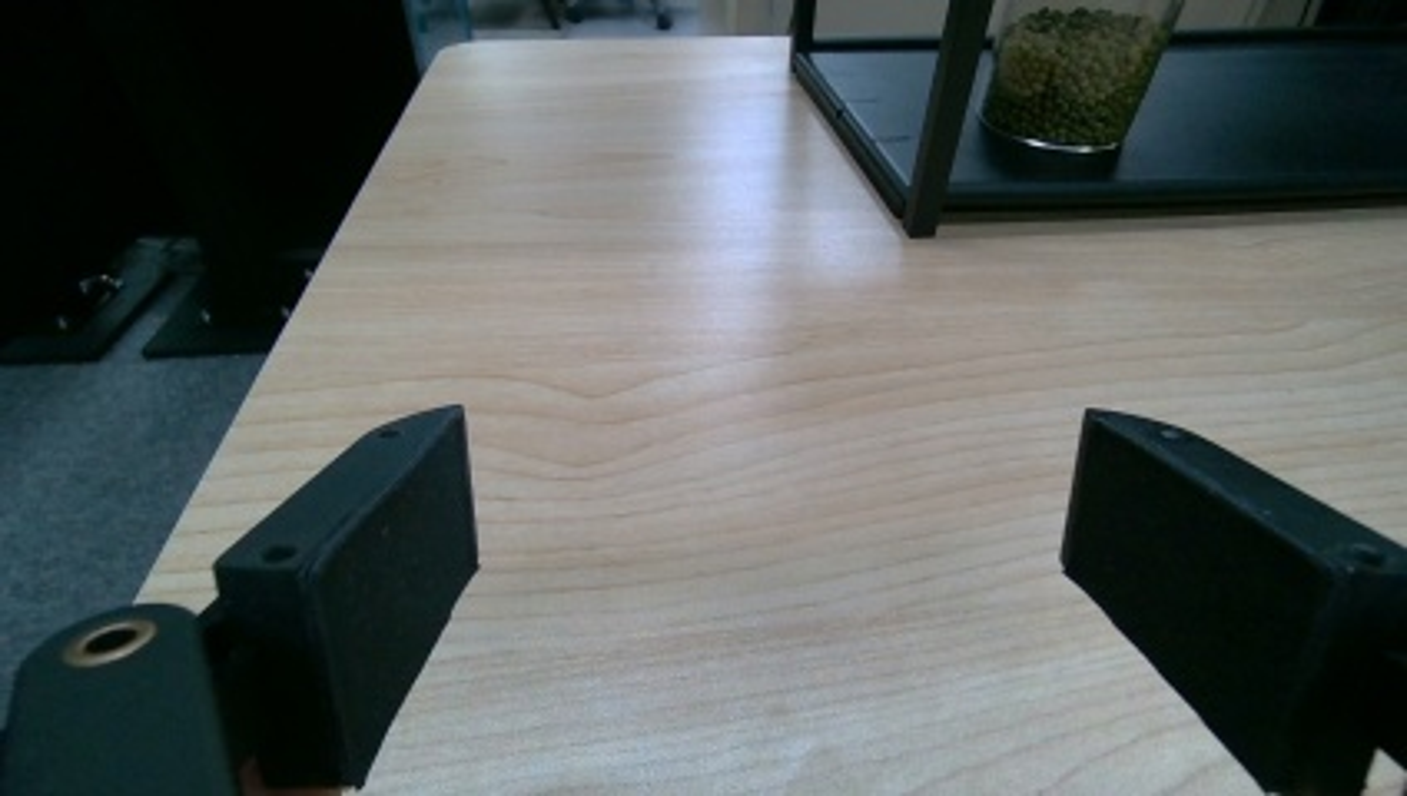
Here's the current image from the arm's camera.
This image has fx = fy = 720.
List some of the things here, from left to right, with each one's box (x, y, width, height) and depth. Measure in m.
black metal shelf: [793, 10, 614, 225]; 0.332 m
glass jar: [979, 0, 202, 153]; 0.284 m

